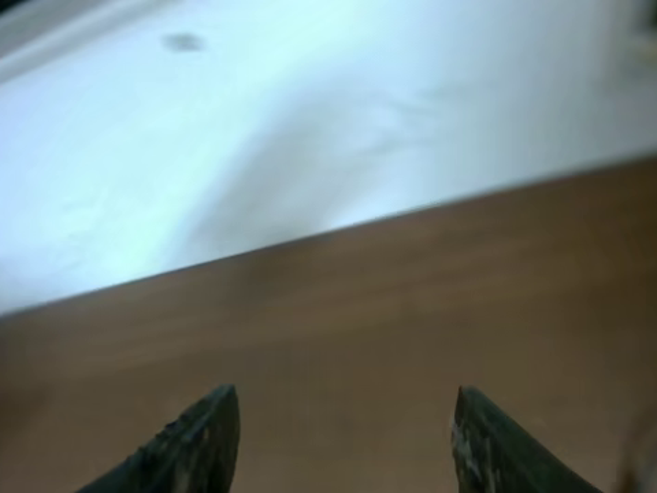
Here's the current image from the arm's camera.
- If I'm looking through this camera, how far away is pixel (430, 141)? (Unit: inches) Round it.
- 20 in
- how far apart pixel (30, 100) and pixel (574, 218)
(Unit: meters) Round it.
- 0.59 m
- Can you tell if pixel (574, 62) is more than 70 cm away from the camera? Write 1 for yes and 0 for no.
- 0
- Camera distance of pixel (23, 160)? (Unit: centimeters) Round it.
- 49 cm
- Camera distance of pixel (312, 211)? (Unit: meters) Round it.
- 0.61 m
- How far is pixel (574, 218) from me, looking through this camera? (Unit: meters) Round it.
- 0.51 m
